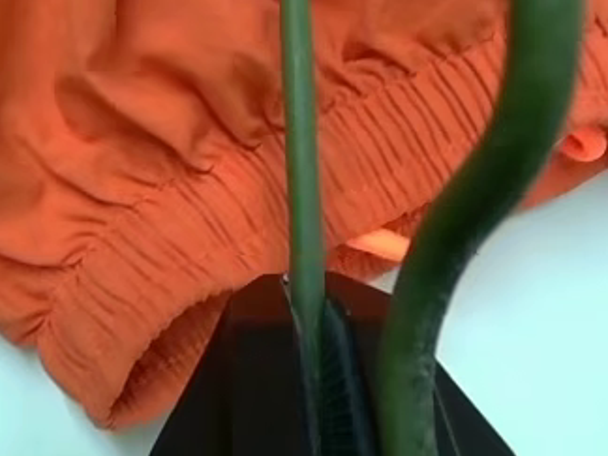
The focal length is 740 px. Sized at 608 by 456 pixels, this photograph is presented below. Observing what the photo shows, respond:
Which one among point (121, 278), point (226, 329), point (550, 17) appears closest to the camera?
point (550, 17)

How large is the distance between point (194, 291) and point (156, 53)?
41 millimetres

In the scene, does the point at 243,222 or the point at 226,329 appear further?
the point at 243,222

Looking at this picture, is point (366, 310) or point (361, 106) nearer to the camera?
point (366, 310)

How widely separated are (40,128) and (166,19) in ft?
0.089

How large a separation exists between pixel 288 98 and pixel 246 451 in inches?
1.96

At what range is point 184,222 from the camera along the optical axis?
4.43 inches

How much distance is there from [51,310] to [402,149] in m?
0.061

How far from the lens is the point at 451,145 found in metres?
0.112

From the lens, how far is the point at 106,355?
4.20 inches

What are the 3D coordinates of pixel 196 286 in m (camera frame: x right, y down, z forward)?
(-0.016, 0.008, 0.107)

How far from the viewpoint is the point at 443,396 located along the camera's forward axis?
72 mm

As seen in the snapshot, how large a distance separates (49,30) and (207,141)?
0.032m

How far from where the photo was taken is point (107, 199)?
11.2 centimetres

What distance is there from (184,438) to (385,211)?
0.193 ft

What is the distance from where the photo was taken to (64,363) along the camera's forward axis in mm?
116

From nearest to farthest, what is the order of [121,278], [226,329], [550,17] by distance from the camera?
[550,17]
[226,329]
[121,278]

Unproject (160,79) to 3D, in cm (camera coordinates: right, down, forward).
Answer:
(-2.4, -2.5, 12.0)

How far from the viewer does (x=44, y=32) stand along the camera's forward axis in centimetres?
11.7

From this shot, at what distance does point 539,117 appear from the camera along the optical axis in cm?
5.8

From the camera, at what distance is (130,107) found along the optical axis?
11.3 cm

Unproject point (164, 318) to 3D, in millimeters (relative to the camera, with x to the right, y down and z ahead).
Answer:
(-20, 13, 106)

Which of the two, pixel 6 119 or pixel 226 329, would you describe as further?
pixel 6 119
